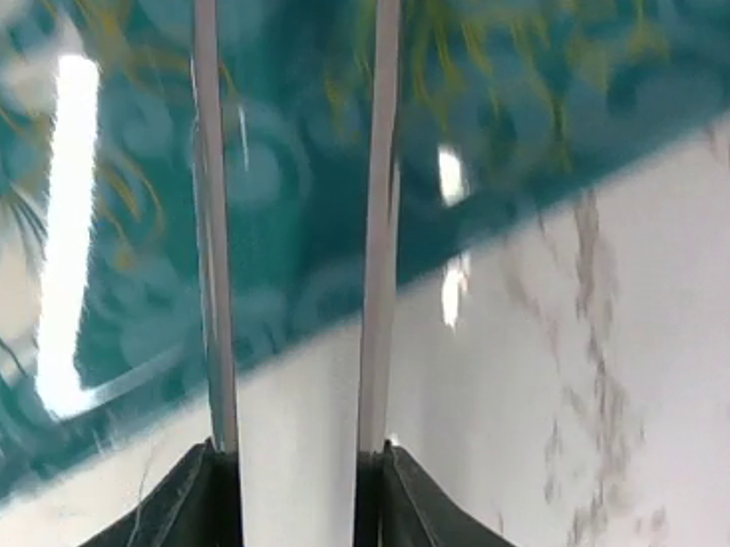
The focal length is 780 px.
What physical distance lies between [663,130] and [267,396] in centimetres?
9.8

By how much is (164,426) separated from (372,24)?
3.90 inches

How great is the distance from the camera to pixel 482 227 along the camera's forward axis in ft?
0.498

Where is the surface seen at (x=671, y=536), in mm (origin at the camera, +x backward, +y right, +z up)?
(-191, 75, -65)

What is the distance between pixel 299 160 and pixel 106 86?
0.040m

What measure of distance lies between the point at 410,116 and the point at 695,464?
0.112 metres

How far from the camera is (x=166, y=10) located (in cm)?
14.8

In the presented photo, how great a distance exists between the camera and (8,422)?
174 millimetres

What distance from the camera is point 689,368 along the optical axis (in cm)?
17.7

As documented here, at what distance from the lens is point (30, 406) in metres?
0.172

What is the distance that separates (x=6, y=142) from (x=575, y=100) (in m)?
0.112

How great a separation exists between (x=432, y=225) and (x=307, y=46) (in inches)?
1.73

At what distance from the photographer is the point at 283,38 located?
15.0cm

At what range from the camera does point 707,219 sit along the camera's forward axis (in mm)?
167

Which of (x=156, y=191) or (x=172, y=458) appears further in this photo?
(x=172, y=458)

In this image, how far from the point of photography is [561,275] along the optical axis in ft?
0.558

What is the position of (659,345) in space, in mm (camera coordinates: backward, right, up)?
(-175, 65, -16)

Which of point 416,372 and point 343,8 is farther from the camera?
point 416,372

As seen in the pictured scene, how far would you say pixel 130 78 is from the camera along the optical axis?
0.151 metres

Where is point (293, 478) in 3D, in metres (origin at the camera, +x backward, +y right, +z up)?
(-0.184, -0.017, -0.050)

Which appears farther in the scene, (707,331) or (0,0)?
(707,331)
